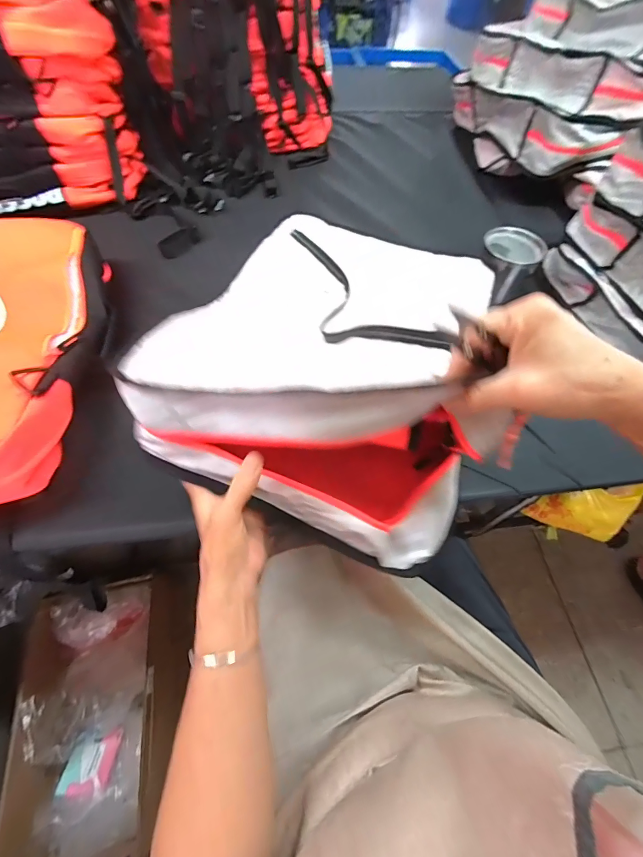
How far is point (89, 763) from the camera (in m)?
0.746
